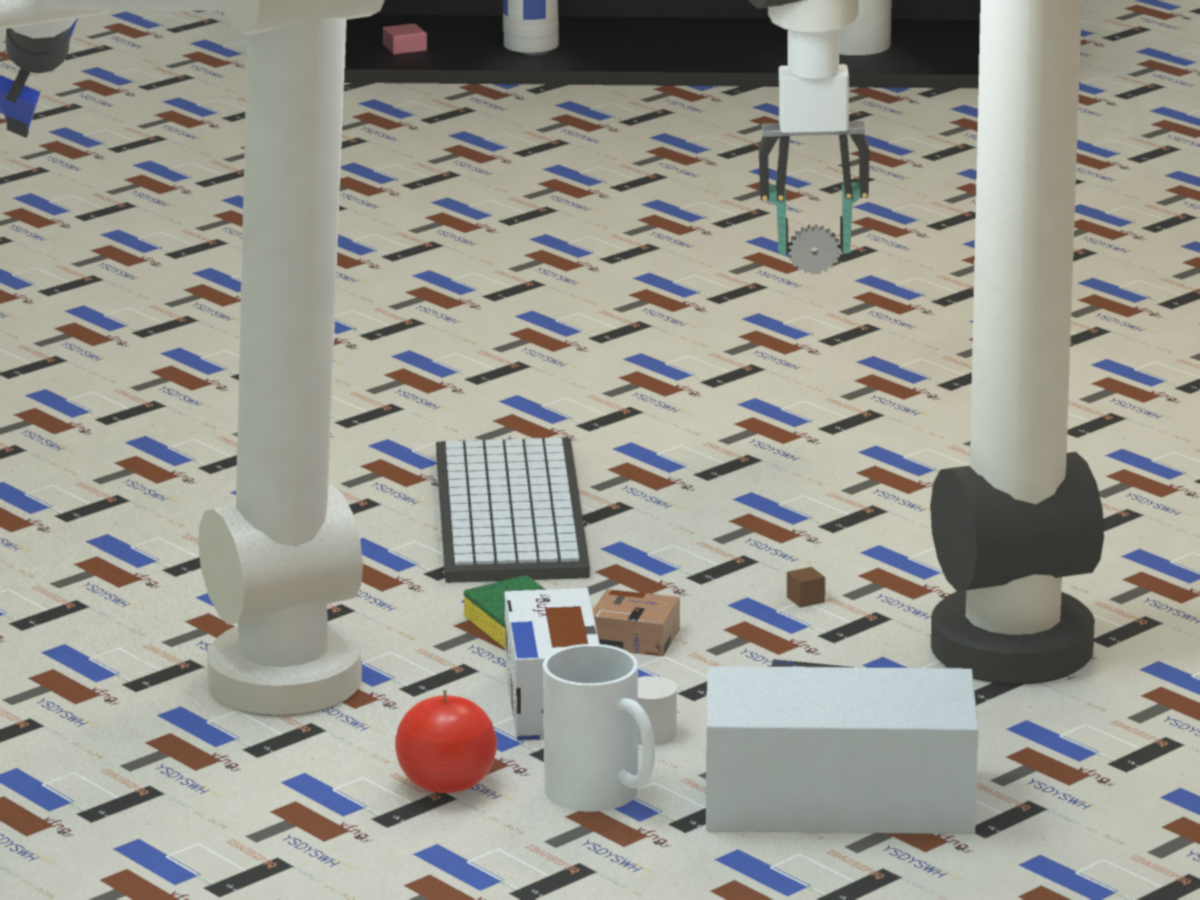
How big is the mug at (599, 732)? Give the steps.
Real span: about 13.3 cm
Edges: (598, 645), (600, 810)
Span in pixels = sqrt((600 - 598)^2 + (810 - 645)^2) = 165 px
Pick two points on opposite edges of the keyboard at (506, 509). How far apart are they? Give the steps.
Real span: about 12.9 cm
Edges: (440, 512), (580, 507)
Span in pixels = sqrt((580 - 440)^2 + (512 - 507)^2) = 140 px
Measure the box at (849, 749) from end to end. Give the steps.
Real span: about 21.2 cm
Edges: (706, 748), (977, 751)
Span in pixels = sqrt((977 - 706)^2 + (751 - 748)^2) = 271 px
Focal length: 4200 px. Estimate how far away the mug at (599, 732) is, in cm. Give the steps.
Distance from the camera = focal length * real span / span in pixels = 4200 * 13.3 / 165 = 338.5 cm
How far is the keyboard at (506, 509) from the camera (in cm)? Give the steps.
Distance from the camera = focal length * real span / span in pixels = 4200 * 12.9 / 140 = 387.0 cm
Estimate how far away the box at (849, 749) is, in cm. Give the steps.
Distance from the camera = focal length * real span / span in pixels = 4200 * 21.2 / 271 = 328.6 cm
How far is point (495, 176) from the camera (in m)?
4.79
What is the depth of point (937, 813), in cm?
330.5
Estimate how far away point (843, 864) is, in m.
3.27
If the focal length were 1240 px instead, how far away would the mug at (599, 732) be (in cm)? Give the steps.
Distance from the camera = focal length * real span / span in pixels = 1240 * 13.3 / 165 = 100.0 cm
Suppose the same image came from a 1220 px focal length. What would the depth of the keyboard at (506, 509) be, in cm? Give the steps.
Distance from the camera = focal length * real span / span in pixels = 1220 * 12.9 / 140 = 112.4 cm
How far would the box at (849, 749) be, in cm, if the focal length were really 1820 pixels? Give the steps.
Distance from the camera = focal length * real span / span in pixels = 1820 * 21.2 / 271 = 142.4 cm
